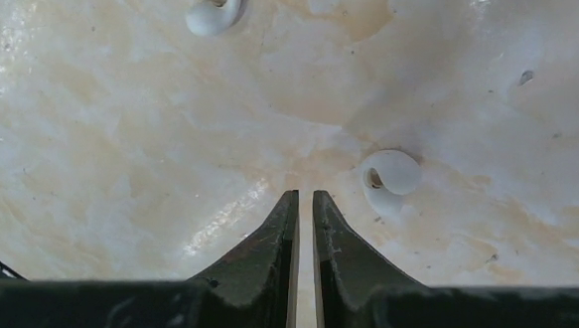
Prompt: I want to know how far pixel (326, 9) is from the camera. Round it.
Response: 14 cm

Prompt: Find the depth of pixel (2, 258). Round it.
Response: 29 cm

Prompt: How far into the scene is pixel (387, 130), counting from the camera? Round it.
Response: 16 cm

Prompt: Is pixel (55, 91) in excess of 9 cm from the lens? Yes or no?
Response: Yes

